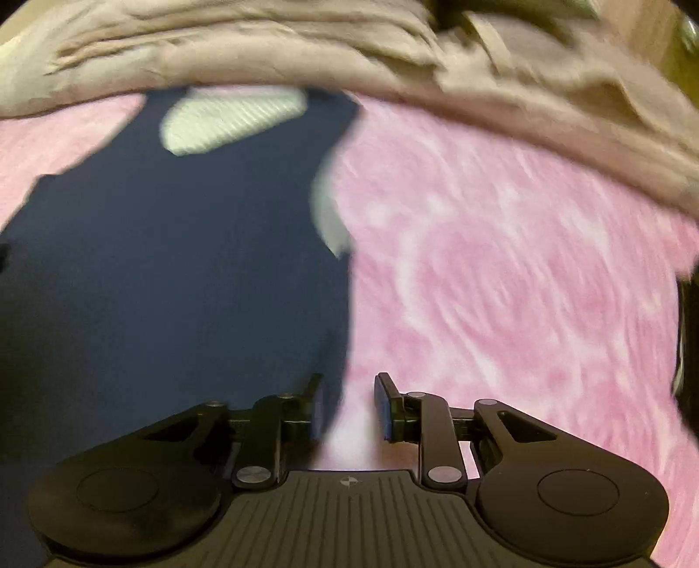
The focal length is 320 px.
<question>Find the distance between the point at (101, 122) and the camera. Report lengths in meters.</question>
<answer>Roughly 0.320 m</answer>
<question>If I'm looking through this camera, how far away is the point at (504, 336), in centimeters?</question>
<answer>Roughly 20.7 cm</answer>
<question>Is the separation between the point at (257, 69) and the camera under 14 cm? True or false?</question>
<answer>False</answer>
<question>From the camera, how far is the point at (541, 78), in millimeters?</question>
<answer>Roughly 254 mm</answer>
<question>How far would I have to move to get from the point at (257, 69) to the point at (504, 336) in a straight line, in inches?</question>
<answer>Roughly 16.9 in</answer>
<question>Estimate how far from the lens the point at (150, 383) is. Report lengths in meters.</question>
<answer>Roughly 0.172 m</answer>
